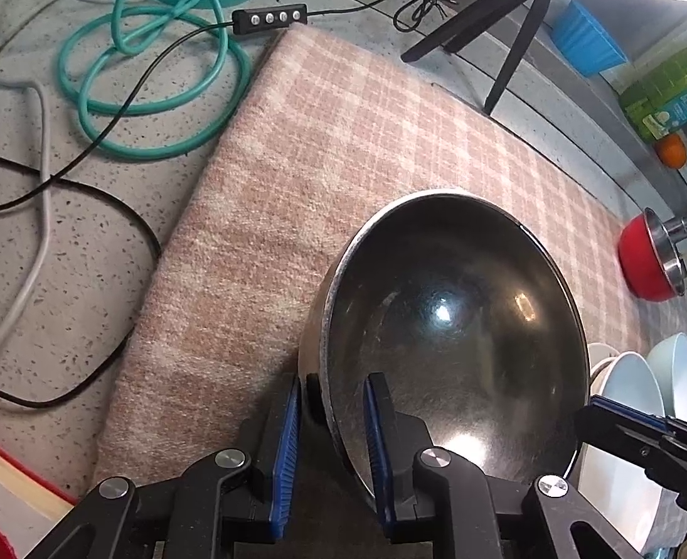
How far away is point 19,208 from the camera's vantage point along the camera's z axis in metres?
0.162

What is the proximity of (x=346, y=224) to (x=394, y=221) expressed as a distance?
0.219ft

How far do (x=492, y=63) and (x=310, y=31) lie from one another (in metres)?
0.274

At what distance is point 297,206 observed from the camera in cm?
20.4

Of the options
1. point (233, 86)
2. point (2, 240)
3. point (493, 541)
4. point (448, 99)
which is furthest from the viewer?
point (448, 99)

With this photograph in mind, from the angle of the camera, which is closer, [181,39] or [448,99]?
[181,39]

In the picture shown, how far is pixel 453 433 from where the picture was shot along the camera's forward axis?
0.520 ft

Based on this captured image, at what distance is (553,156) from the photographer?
43.3cm

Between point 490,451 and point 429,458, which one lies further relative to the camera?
point 490,451

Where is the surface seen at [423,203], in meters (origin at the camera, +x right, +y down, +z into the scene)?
(0.032, -0.031, 0.151)

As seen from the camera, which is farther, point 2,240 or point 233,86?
point 233,86

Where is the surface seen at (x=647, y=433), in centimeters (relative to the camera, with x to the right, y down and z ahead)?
(13.6, 6.7, 12.2)

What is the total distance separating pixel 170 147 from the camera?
0.690 ft

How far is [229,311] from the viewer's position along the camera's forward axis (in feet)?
0.568

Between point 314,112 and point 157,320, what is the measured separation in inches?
6.32

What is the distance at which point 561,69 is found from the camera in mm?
396

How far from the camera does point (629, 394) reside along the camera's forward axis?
0.245 metres

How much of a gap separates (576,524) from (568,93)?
0.551 metres

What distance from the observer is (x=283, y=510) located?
0.070 metres

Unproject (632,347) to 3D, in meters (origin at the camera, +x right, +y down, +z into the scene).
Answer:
(0.311, 0.071, 0.325)

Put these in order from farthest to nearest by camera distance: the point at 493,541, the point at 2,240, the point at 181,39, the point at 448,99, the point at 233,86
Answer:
the point at 448,99 → the point at 233,86 → the point at 181,39 → the point at 2,240 → the point at 493,541

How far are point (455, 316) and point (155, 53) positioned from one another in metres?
0.280

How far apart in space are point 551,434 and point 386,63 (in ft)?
0.974
